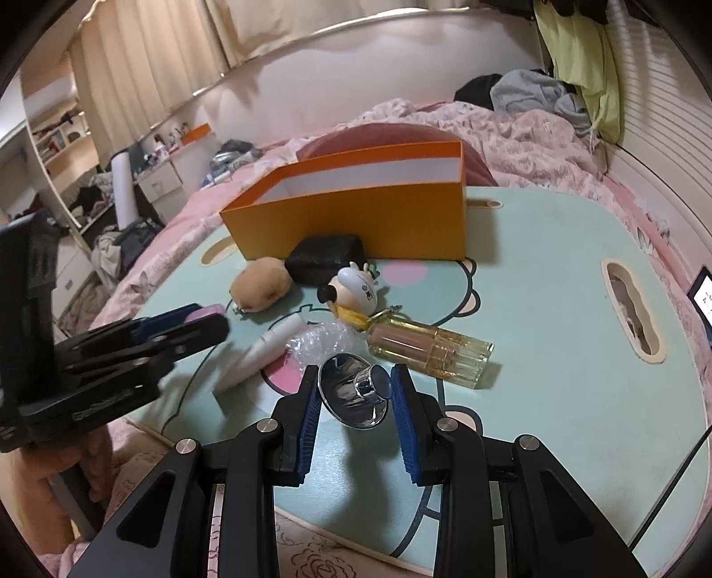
In three-dimensional space, how far apart are point (x=406, y=243) and point (x=175, y=126)?
A: 0.967 m
B: 1.968 m
B: 1.968 m
In three-dimensional space, how far apart are point (x=442, y=83) and point (x=201, y=103)?
A: 3.357 m
B: 1.360 m
C: 2.137 m
B: 1.360 m
In three-dimensional space, how far apart are point (x=182, y=347) and point (x=322, y=129)?
A: 2.909 m
B: 0.357 m
C: 0.718 m
D: 1.445 m
D: 1.445 m
Distance from camera to point (x=322, y=129): does it exceed 3 m?
A: No
B: Yes
A: No
